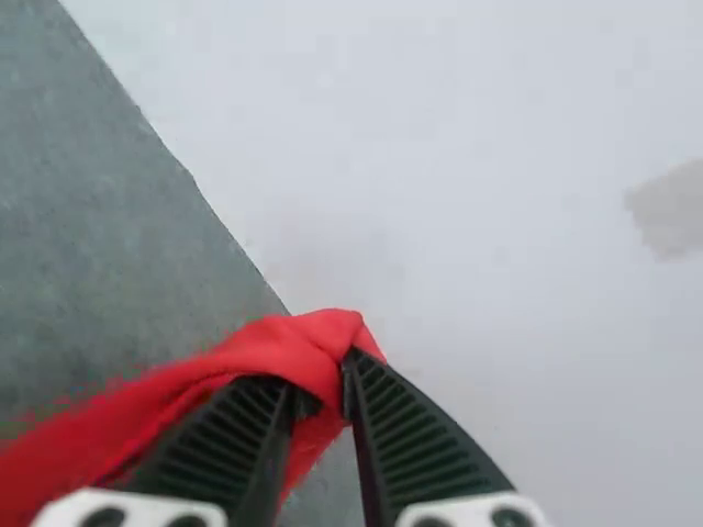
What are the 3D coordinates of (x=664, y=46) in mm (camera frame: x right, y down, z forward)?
(250, -180, 410)

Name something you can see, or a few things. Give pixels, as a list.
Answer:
- red shirt [280,346]

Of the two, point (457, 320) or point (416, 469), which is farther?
point (457, 320)

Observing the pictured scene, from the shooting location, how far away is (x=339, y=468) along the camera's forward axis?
477 millimetres

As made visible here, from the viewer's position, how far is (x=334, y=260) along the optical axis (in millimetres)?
527

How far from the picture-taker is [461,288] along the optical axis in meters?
0.501

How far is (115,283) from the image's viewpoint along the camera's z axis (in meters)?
0.429

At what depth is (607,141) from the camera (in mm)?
433

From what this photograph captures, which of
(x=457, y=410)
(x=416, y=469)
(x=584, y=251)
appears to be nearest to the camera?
(x=416, y=469)

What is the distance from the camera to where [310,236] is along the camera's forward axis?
0.529m

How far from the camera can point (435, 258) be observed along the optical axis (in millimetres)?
502

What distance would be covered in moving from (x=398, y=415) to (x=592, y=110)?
41.6 centimetres

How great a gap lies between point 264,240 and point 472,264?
228 mm

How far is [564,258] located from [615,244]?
0.147 feet

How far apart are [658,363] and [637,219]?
0.428 ft

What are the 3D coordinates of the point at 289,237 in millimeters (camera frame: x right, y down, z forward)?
(-79, -29, 537)

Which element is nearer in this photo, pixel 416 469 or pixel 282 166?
pixel 416 469

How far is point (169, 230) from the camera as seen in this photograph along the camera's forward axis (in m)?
0.499
